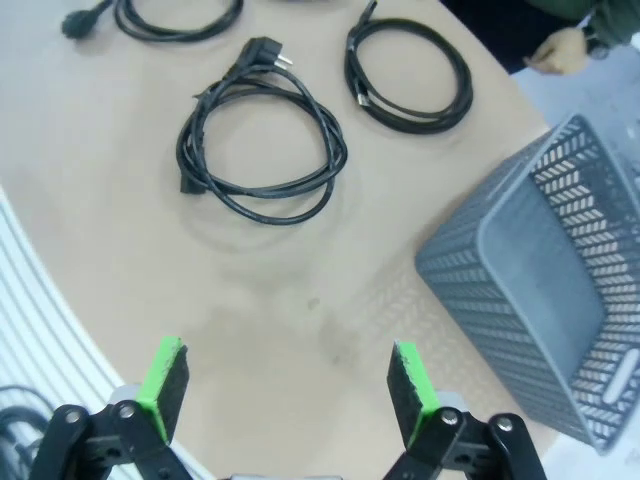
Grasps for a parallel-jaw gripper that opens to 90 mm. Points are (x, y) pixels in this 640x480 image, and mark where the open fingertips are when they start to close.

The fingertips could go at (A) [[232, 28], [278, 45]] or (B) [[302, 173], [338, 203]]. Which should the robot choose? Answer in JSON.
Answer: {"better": "B", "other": "slips"}

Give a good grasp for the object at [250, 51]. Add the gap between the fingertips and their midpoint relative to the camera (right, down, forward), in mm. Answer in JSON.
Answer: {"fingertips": [[308, 138], [353, 145]], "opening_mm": 46, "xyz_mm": [11, -105, 349]}

